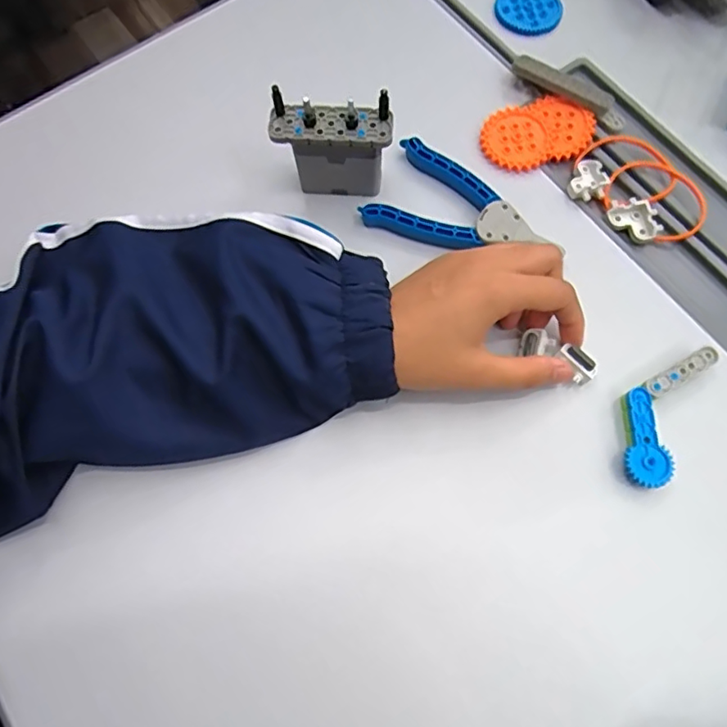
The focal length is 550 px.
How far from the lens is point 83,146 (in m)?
0.45

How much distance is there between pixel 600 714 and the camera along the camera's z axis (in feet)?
0.92

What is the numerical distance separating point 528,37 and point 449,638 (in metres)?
0.42

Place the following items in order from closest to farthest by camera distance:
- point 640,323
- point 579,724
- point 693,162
point 579,724
point 640,323
point 693,162

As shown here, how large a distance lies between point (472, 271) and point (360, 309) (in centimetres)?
6.5

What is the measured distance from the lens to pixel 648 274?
14.22 inches

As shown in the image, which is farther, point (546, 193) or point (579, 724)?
point (546, 193)

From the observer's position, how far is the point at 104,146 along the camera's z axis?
461 mm

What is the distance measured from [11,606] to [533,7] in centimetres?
53.0

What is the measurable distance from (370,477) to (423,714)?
124 millimetres

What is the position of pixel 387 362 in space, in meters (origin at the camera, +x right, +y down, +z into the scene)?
(0.013, -0.001, 0.292)

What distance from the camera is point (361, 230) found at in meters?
0.37

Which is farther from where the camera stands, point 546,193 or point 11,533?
point 546,193

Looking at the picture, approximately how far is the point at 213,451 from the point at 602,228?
29.0cm

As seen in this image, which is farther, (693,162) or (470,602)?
(693,162)

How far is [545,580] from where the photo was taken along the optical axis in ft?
0.99

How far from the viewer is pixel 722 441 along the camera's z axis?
322mm

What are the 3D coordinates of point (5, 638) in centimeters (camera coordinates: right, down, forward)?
(-18.9, 14.5, 29.1)

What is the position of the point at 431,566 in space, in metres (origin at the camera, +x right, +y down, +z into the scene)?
(0.038, 0.113, 0.305)

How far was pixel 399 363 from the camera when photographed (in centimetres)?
29.5

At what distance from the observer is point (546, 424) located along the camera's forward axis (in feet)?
1.07

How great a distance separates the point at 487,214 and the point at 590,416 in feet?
0.47

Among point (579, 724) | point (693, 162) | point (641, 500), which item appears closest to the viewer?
point (579, 724)
